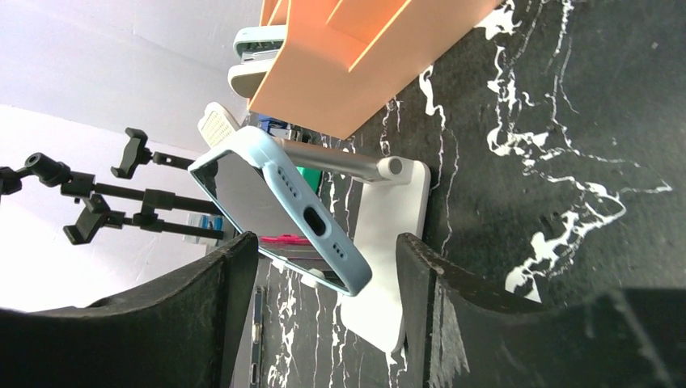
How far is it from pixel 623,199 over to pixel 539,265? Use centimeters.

3.7 centimeters

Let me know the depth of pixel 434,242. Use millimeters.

191 millimeters

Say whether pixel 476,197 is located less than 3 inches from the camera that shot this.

no

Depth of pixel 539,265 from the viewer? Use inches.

5.4 inches

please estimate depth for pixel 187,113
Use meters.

0.823 meters

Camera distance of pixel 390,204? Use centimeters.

21.8 centimeters

